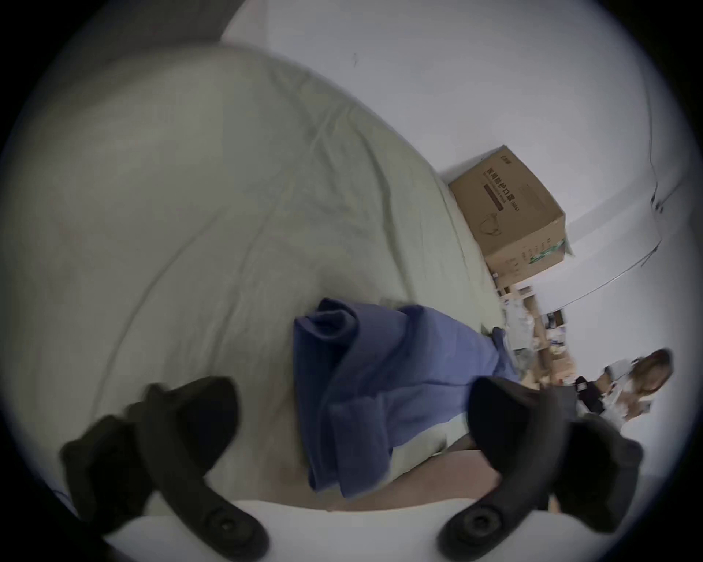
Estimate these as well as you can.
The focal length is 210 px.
**Which of point column 305, row 228 and point column 309, row 149 is at the front, depth-wise?**
Between point column 309, row 149 and point column 305, row 228, the nearer to the camera turns out to be point column 305, row 228.

**Taking depth into account, what's the distance between point column 193, row 311 and point column 367, row 182? Roughly is fine.**
The vector from point column 193, row 311 to point column 367, row 182 has a length of 27 centimetres.

**Checking: how far is point column 499, row 274 from my camera right now? Roughly is fine.**
Looking through the camera, point column 499, row 274 is about 103 centimetres away.

**Distance of point column 193, row 311 from camera < 20 centimetres?**
yes

**distance from camera to point column 306, row 310? Roughly is fine.**
The z-distance from the camera to point column 306, row 310 is 14 centimetres.

**Quick one: depth of point column 506, row 326? Roughly is fine.**
The range from the camera to point column 506, row 326 is 80 centimetres.

